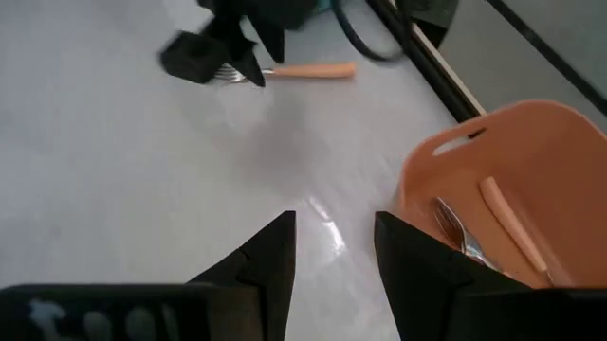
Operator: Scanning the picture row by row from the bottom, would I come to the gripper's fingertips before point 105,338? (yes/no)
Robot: No.
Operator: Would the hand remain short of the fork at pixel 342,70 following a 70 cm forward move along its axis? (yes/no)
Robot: No.
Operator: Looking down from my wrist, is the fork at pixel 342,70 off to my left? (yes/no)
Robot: No.
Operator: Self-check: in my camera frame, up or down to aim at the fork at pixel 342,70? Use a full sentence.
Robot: Going by the hand-eye camera, the hand must shift toward the fork at pixel 342,70 up.
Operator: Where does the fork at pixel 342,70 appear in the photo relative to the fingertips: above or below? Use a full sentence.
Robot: The fork at pixel 342,70 appears above the fingertips in the photo.
